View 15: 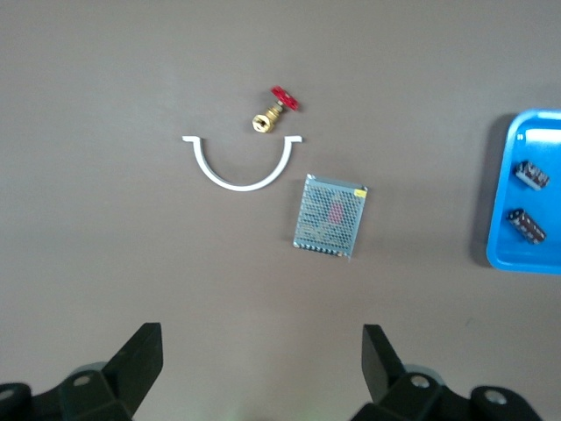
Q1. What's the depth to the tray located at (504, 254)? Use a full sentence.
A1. Relative to the camera, the tray located at (504, 254) sits at a depth of 23.3 inches.

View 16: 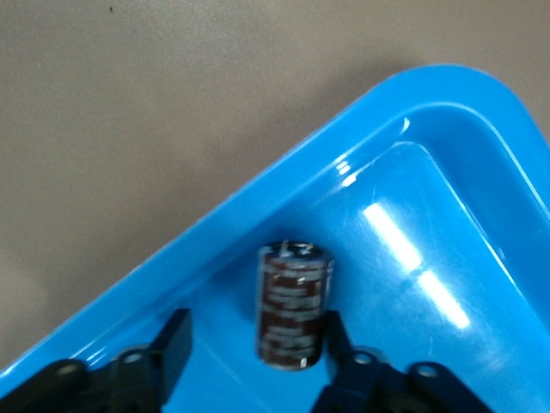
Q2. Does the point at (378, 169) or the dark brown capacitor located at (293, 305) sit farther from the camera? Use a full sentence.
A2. Checking the point at (378, 169) against the dark brown capacitor located at (293, 305), the farther from the camera turns out to be the point at (378, 169).

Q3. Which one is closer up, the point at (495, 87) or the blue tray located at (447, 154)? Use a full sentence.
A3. In the depth comparison of the point at (495, 87) and the blue tray located at (447, 154), the closer one is the point at (495, 87).

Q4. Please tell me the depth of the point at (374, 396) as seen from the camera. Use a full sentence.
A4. The z-distance from the camera to the point at (374, 396) is 3.8 inches.

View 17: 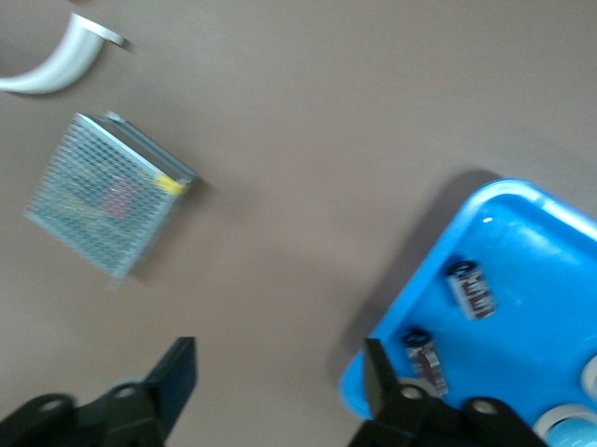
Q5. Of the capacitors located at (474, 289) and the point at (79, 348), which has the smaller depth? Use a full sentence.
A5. Of the capacitors located at (474, 289) and the point at (79, 348), nearest the camera position is the capacitors located at (474, 289).

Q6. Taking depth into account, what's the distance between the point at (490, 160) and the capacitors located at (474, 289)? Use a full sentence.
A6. A straight line from the point at (490, 160) to the capacitors located at (474, 289) would be 4.5 inches long.

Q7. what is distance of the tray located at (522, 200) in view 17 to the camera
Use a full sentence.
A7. The tray located at (522, 200) in view 17 is at a depth of 11.5 inches.

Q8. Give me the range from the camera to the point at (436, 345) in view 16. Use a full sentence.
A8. Along the camera's viewing axis, the point at (436, 345) in view 16 is 6.2 inches out.

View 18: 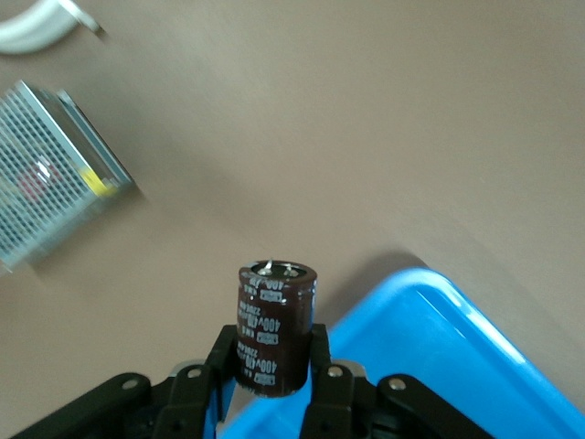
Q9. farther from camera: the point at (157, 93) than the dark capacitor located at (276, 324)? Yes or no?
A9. yes

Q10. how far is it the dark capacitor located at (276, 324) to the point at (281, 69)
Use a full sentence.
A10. The distance separating the dark capacitor located at (276, 324) and the point at (281, 69) is roughly 9.2 inches.

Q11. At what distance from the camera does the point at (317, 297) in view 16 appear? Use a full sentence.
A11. By my estimate, the point at (317, 297) in view 16 is 4.9 inches from the camera.

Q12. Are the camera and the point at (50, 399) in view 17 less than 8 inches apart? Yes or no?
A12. yes

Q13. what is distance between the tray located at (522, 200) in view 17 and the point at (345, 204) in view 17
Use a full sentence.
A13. The straight-line distance between the tray located at (522, 200) in view 17 and the point at (345, 204) in view 17 is 5.7 inches.

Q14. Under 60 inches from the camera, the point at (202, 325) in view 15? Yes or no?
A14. yes

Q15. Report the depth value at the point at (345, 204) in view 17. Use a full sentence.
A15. The camera sees the point at (345, 204) in view 17 at a depth of 13.1 inches.

